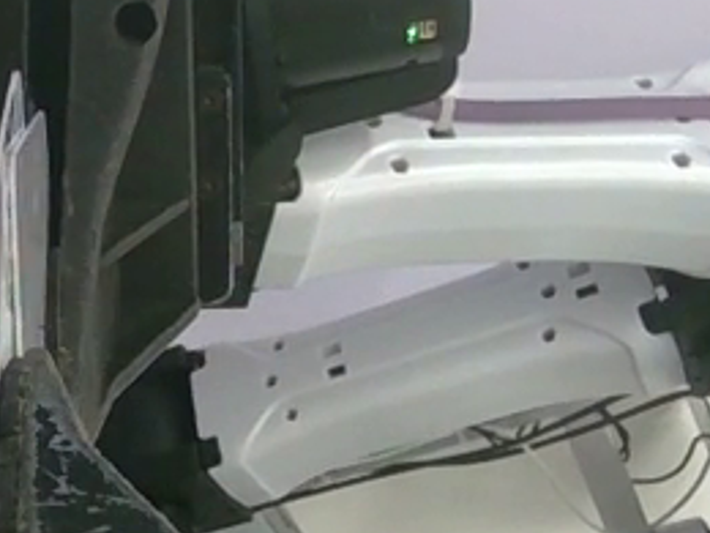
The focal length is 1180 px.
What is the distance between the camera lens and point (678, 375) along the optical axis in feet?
1.618

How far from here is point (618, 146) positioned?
411 mm

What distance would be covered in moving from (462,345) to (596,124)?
12.0 centimetres

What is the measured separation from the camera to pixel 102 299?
0.200 m

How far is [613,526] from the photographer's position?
955 mm

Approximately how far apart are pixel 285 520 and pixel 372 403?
0.589 m

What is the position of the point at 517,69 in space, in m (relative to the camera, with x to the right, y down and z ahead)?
(0.099, -0.126, 0.800)

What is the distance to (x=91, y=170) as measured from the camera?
0.643 ft

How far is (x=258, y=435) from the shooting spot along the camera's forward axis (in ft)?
1.679

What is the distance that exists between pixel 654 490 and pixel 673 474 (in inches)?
0.76

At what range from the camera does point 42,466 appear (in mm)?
97

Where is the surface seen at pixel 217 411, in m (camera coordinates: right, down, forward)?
(-0.061, 0.063, 0.519)

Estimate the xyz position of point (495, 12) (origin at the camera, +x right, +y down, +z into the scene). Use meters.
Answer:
(0.083, -0.158, 0.774)

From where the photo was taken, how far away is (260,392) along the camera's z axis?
1.705ft

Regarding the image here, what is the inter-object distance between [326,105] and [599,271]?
7.47 inches

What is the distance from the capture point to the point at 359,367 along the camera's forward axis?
1.680 feet
